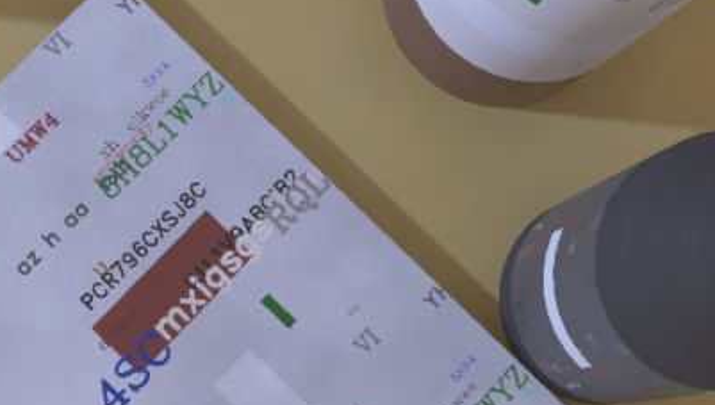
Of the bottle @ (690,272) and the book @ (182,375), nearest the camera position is the bottle.
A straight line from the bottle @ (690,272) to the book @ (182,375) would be 6.7 in long.
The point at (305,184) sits 22.7 in from the camera.
